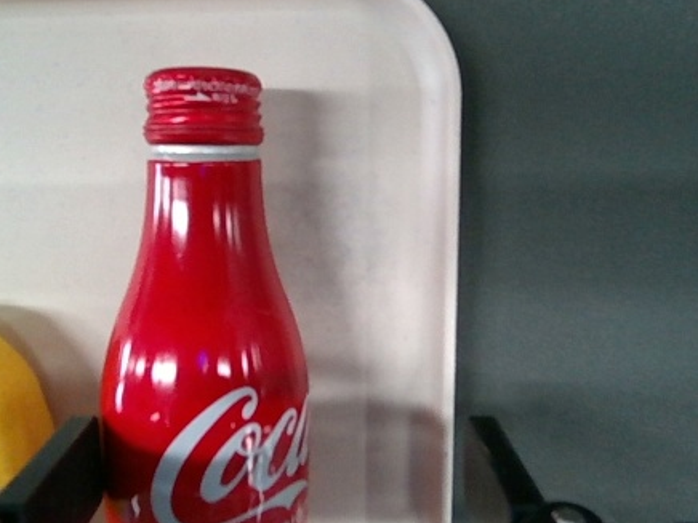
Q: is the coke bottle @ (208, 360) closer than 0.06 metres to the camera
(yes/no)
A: no
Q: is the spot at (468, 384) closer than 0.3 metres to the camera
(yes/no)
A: yes
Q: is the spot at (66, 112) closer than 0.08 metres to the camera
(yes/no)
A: no
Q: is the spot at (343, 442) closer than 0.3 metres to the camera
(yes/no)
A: yes
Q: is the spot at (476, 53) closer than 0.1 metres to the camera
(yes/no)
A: no
